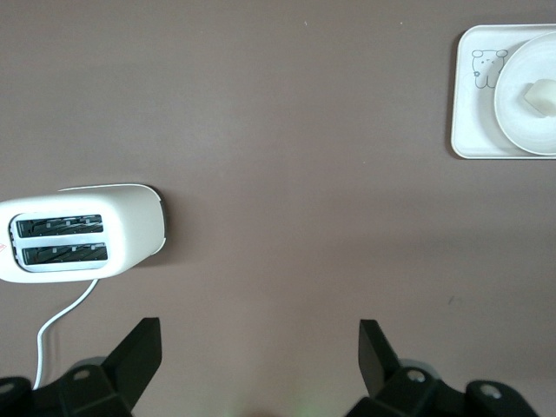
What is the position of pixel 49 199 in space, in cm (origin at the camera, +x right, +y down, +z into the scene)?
(-33.4, -1.9, 48.1)

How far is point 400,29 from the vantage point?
1.884 ft

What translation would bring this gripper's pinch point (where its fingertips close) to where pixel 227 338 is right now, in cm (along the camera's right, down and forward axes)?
(-9.6, 18.8, 50.2)

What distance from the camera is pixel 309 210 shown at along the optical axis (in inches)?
24.57

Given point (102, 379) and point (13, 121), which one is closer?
point (102, 379)

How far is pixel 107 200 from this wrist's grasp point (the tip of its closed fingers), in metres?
0.394

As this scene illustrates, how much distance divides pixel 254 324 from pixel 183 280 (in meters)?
0.164

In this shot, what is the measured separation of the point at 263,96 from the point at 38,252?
443 millimetres

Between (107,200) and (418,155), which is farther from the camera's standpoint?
(418,155)

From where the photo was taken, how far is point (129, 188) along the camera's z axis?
0.590m

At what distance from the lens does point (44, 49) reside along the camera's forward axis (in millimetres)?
592

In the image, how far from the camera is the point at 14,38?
590mm

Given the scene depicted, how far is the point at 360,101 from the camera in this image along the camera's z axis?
593 mm

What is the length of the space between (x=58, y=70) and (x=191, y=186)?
0.311 m

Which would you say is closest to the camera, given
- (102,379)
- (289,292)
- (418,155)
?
(102,379)

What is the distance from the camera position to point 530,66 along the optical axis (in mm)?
570

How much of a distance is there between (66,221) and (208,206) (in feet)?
0.742

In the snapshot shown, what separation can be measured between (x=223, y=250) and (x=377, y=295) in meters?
0.307

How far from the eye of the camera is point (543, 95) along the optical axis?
547mm

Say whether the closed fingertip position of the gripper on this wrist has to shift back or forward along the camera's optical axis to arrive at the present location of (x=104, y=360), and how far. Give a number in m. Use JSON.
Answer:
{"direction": "back", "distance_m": 0.049}

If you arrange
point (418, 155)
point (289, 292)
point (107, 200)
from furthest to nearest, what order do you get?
point (289, 292) > point (418, 155) > point (107, 200)

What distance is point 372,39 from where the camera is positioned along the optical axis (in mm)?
578

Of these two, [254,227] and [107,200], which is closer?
[107,200]

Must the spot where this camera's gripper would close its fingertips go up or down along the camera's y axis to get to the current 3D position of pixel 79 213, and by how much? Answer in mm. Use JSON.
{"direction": "up", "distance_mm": 61}

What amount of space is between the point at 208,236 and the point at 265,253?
11.3 centimetres

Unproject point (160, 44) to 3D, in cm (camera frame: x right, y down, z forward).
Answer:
(-21.1, -29.4, 58.6)

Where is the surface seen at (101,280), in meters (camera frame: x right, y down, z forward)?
(-0.351, 0.133, 0.654)
